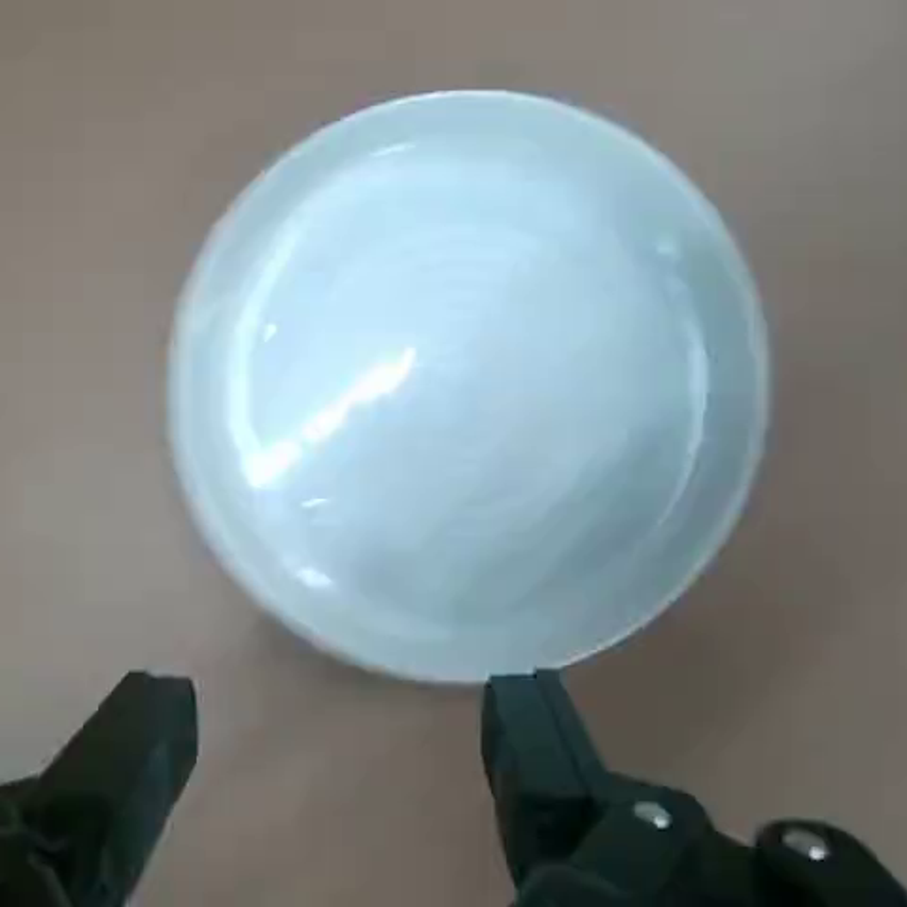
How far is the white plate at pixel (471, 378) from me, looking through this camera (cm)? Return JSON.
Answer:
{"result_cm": 24.8}
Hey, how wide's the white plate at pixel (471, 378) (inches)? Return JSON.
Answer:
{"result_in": 7.6}
